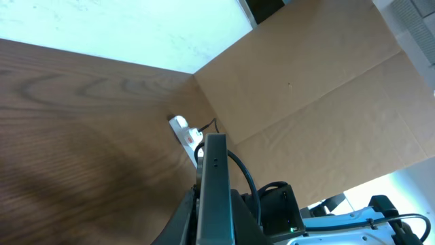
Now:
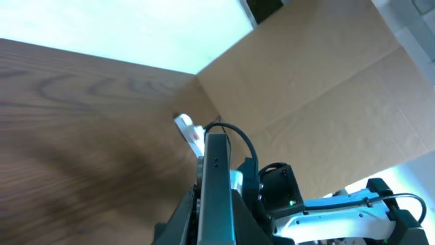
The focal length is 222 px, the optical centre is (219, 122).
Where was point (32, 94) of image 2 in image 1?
[13, 95]
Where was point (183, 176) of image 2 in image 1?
[175, 181]
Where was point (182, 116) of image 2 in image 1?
[177, 118]
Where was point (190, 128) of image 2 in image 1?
[185, 131]
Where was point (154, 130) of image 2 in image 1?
[147, 132]
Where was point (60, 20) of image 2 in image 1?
[47, 17]
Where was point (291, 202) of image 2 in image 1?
moved
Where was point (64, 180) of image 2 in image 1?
[46, 188]
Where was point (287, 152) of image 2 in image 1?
[284, 156]
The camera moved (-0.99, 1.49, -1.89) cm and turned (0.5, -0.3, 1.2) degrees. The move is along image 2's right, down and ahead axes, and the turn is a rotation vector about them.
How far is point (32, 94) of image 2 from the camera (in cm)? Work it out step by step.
Match in image 1: (13, 95)
Lens distortion: small
Without the rotation = (13, 95) rotated by (-0.5, 0.3, -1.2) degrees = (15, 101)
Parallax in x = 15 - 32 = -17 px
Pixels from centre = 15 - 219 = -204 px
Depth = (focal length * move right - pixels from centre * move ahead) / parallax = (222 * (-0.99) - (-204) * (-1.89)) / (-17) = (-219.78 - 385.56) / (-17) = -605.34 / (-17) = 35.6 cm
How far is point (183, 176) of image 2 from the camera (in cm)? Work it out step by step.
Match in image 1: (175, 181)
Lens distortion: small
Without the rotation = (175, 181) rotated by (-0.5, 0.3, -1.2) degrees = (177, 184)
Parallax in y = 184 - 176 = 8 px, too small to triangulate
Depth by eye ≈ 58.8 cm
